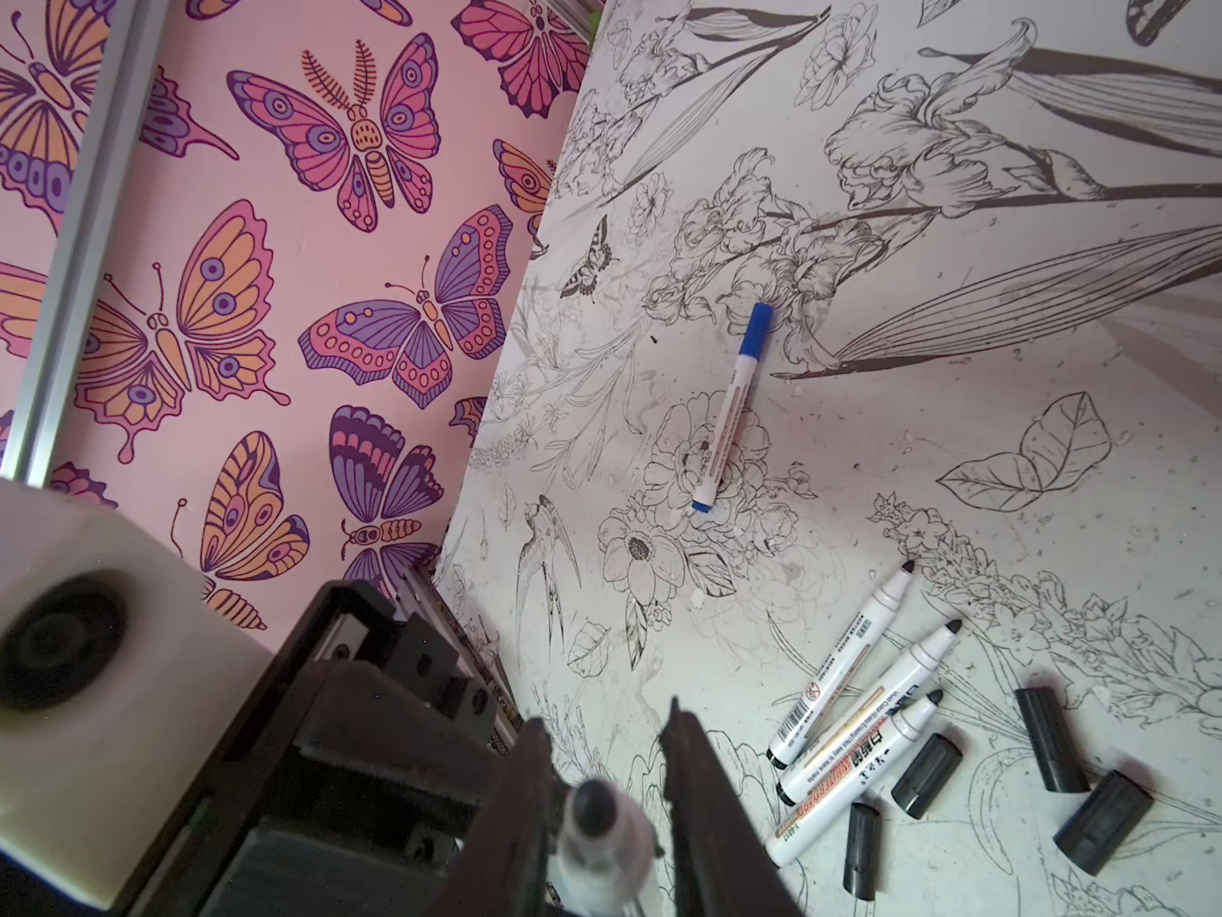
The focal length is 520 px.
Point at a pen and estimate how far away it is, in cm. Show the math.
Position in the image: (873, 619)
Endpoints: (773, 763), (912, 562)
Size in the image = sqrt((912 - 773)^2 + (763 - 562)^2) = 244 px
Real size ≈ 12.4 cm
Distance from the camera = focal length * real size / size in the image = 520 * 12.4 / 244 = 26.4 cm
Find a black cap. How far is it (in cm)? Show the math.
Position in the image: (1118, 804)
Endpoints: (1071, 860), (1135, 783)
Size in the image = sqrt((1135 - 1071)^2 + (860 - 783)^2) = 100 px
Real size ≈ 3.5 cm
Distance from the camera = focal length * real size / size in the image = 520 * 3.5 / 100 = 18.2 cm
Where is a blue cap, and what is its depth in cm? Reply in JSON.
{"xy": [760, 321], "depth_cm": 34.6}
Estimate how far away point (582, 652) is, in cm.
42.7
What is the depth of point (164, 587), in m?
0.096
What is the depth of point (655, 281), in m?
0.450
